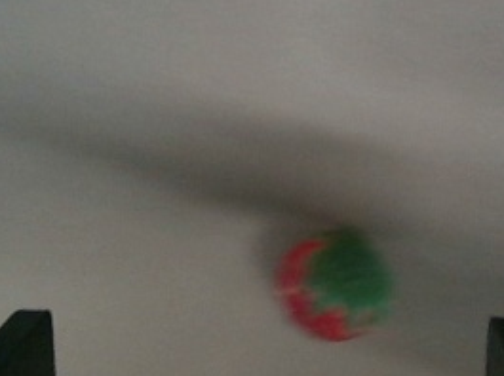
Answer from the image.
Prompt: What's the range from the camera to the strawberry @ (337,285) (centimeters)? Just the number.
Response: 20.6

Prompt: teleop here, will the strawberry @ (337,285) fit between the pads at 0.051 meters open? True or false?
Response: True.

